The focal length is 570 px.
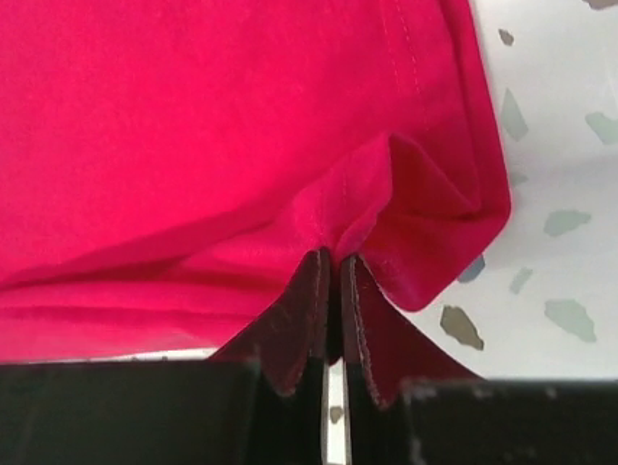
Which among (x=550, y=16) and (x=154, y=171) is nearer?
(x=550, y=16)

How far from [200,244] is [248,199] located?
3.2 cm

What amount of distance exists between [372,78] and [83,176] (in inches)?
5.24

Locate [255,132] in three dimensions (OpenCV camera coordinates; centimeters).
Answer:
(-1.8, -3.5, 19.7)

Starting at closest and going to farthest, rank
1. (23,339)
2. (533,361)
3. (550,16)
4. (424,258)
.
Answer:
(550,16)
(424,258)
(533,361)
(23,339)

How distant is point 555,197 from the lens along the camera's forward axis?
0.168 metres

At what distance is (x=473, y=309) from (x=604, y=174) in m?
0.062

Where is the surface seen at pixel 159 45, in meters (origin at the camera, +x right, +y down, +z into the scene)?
(-0.052, -0.066, 0.199)

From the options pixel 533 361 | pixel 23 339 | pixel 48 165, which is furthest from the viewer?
pixel 23 339

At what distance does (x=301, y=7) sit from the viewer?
174 millimetres

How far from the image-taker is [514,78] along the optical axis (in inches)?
6.26

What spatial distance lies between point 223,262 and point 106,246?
59mm

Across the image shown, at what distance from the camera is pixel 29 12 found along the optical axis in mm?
216

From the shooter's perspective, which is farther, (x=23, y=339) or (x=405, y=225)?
(x=23, y=339)

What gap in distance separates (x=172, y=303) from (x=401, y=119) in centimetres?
12.4

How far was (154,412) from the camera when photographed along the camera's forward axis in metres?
0.033

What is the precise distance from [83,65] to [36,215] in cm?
7.9

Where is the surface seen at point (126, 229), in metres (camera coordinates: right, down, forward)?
(-0.074, -0.001, 0.238)

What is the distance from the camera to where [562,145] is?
0.527ft

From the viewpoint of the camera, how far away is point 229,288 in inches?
8.82

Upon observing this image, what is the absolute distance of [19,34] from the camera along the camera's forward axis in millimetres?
222

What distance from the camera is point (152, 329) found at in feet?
0.812
